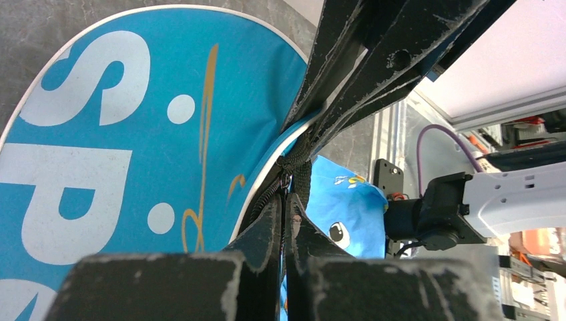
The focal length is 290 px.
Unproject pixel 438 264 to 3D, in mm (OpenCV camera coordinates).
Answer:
(17, 12, 33)

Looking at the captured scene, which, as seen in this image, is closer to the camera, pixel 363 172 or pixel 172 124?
pixel 172 124

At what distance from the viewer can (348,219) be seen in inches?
16.00

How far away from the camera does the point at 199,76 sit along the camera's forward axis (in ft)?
0.64

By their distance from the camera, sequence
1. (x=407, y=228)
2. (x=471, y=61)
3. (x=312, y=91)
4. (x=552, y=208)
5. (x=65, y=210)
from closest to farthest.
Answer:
(x=312, y=91)
(x=65, y=210)
(x=552, y=208)
(x=407, y=228)
(x=471, y=61)

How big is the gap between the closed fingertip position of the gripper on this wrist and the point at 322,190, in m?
0.25

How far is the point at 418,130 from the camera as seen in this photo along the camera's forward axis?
23.35 inches

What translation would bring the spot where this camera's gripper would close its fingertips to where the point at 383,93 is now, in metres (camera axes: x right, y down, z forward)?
(0.054, -0.055, 0.006)

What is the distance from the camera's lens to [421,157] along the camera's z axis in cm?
57.9

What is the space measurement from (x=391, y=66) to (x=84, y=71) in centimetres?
20.4

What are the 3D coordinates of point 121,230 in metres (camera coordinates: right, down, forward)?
(-0.101, 0.042, 0.174)

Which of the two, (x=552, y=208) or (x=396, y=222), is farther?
(x=396, y=222)

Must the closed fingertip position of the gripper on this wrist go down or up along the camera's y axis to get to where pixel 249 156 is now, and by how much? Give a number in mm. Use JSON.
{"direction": "up", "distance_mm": 21}

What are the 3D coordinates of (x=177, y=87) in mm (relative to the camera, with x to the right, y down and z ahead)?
(-74, -50, 194)

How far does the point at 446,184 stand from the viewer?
37.2cm

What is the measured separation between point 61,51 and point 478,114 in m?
0.74

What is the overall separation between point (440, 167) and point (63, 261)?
2.111ft

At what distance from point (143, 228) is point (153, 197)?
1.9 centimetres

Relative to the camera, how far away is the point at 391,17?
4.97 inches

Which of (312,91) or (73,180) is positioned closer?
(312,91)

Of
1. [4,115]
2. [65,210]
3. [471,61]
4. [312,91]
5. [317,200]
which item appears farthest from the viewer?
[471,61]

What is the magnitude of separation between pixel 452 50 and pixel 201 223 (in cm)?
16.7

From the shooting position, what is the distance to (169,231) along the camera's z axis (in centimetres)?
17.1

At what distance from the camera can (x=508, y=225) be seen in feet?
1.02

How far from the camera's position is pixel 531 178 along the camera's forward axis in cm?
30.1

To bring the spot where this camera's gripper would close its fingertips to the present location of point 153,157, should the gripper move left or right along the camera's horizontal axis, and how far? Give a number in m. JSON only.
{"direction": "left", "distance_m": 0.084}

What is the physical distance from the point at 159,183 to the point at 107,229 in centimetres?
4.1
